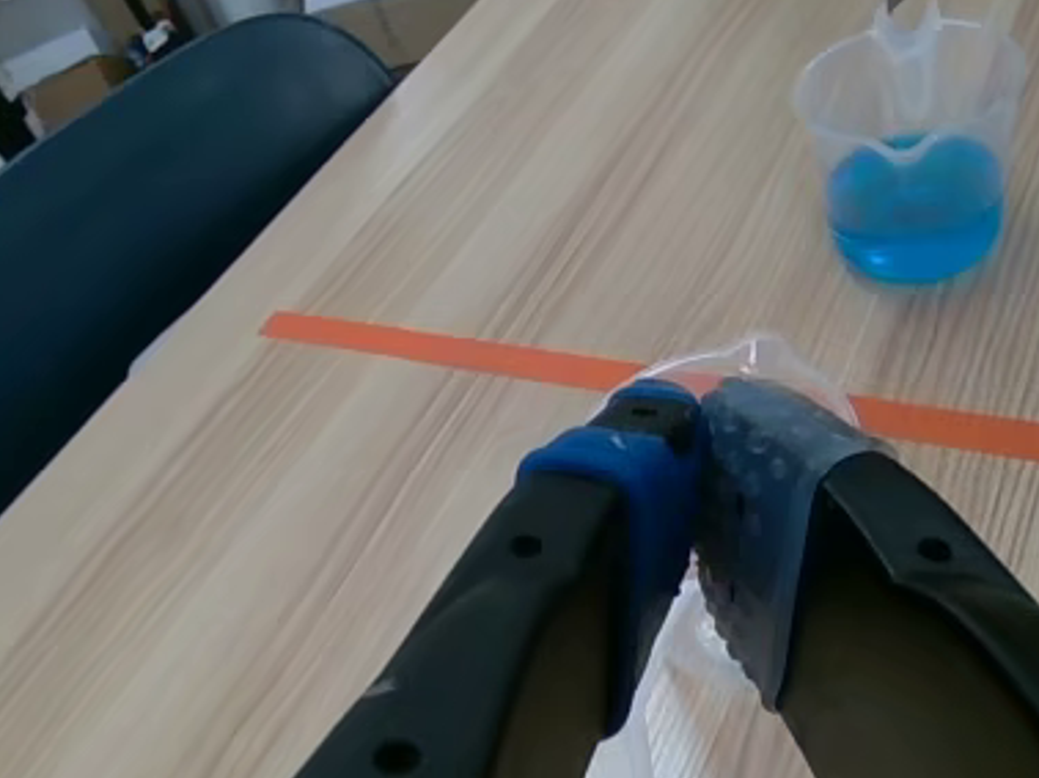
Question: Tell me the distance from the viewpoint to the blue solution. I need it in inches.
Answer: Looks like 17.9 inches.

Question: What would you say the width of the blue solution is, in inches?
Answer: It measures about 2.9 inches.

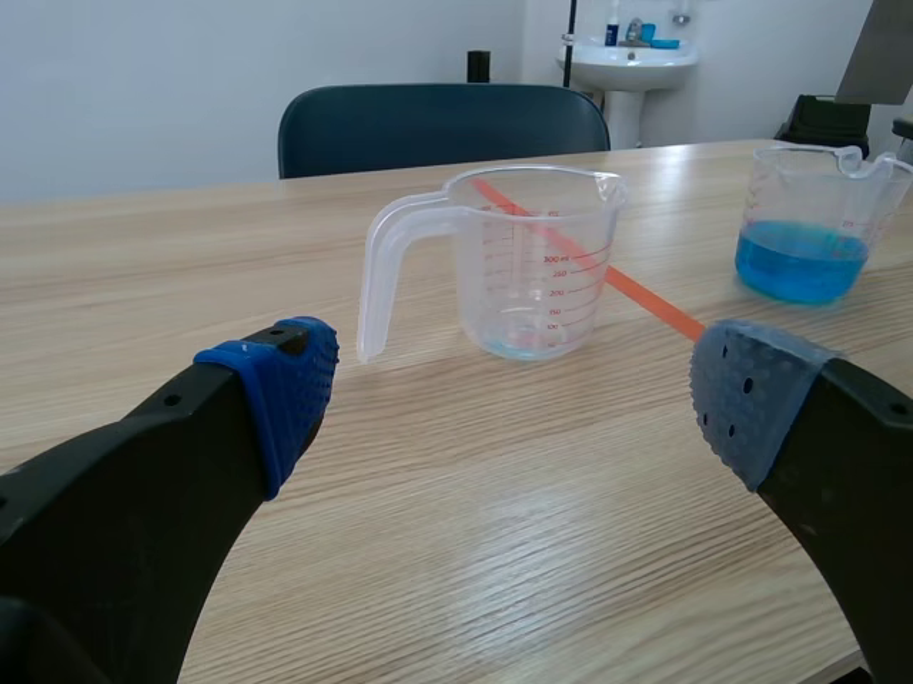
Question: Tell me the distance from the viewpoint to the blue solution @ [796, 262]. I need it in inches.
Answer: Looks like 14.2 inches.

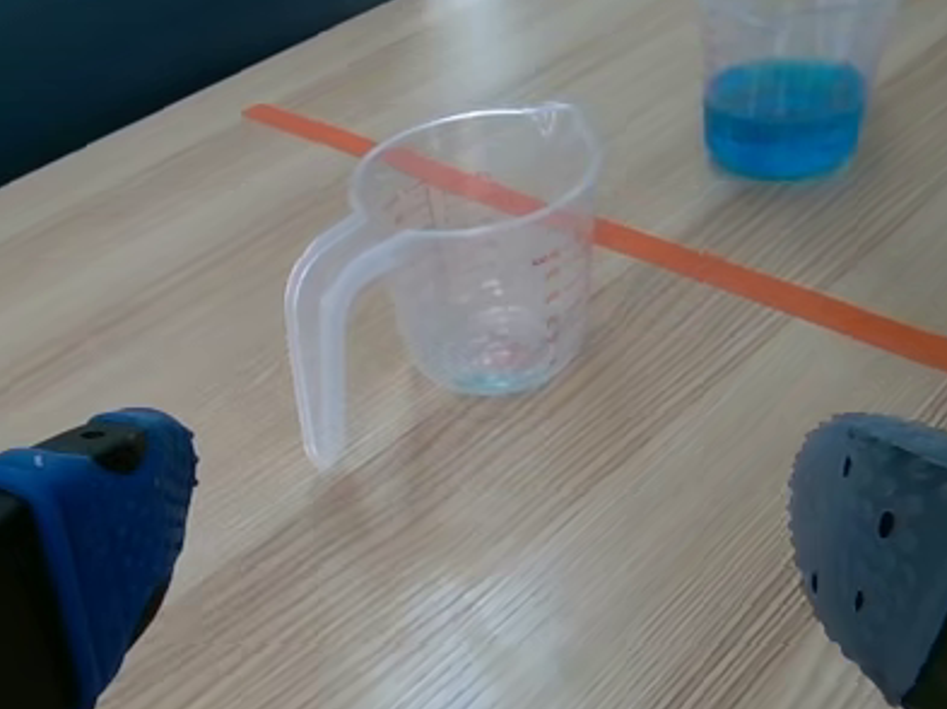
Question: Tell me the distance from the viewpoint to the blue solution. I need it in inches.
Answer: Looks like 17.8 inches.

